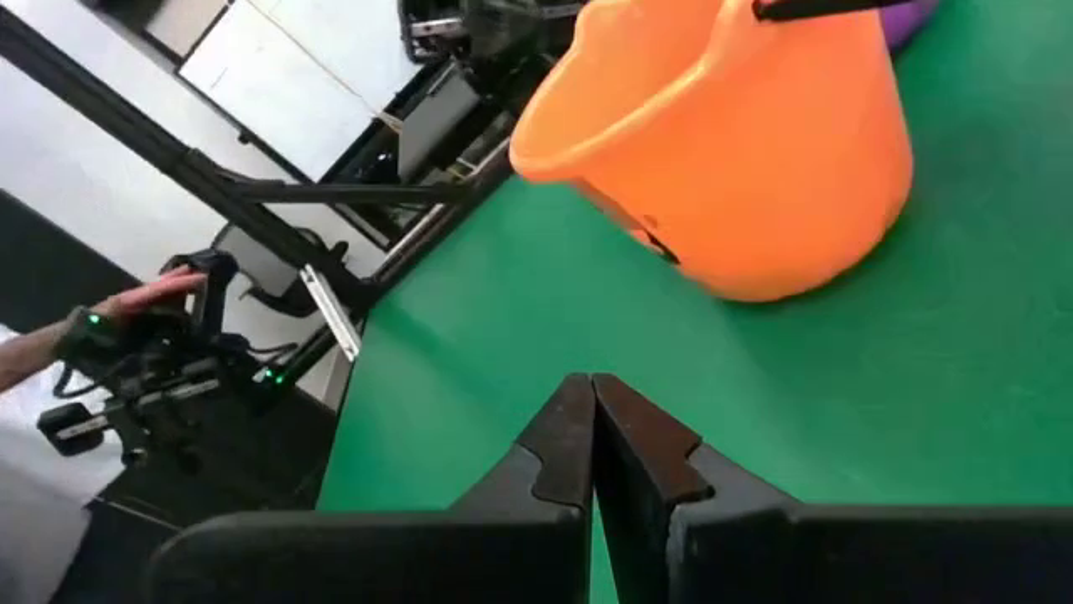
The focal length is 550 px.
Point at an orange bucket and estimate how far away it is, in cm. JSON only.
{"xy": [713, 116], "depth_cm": 17.3}
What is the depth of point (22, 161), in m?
2.562
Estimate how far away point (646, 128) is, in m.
0.175
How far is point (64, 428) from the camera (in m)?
0.815
